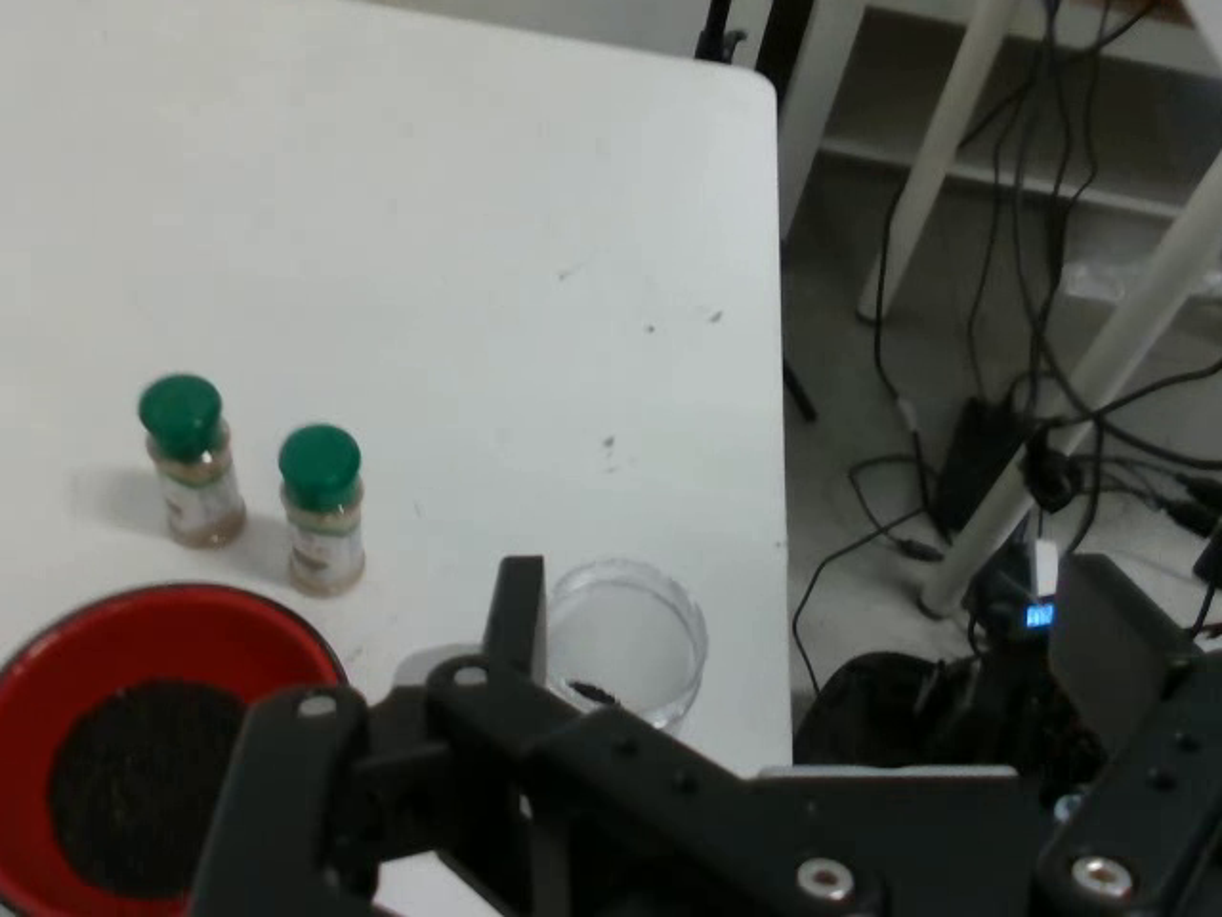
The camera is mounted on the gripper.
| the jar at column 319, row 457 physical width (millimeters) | 33 |
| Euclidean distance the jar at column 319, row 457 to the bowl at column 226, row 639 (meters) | 0.096 |
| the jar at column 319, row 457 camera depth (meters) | 0.524 |
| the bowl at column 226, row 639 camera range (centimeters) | 53.5 |
